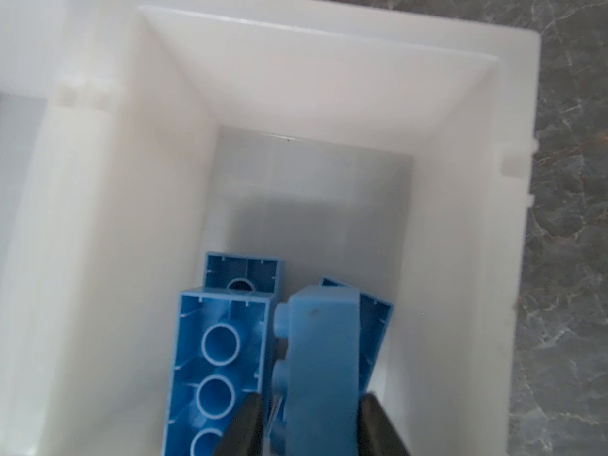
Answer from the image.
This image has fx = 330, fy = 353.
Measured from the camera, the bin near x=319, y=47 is 97 mm away.
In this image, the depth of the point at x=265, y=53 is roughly 103 mm.
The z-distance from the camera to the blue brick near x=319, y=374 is 82 mm.
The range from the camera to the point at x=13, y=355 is 84 mm.
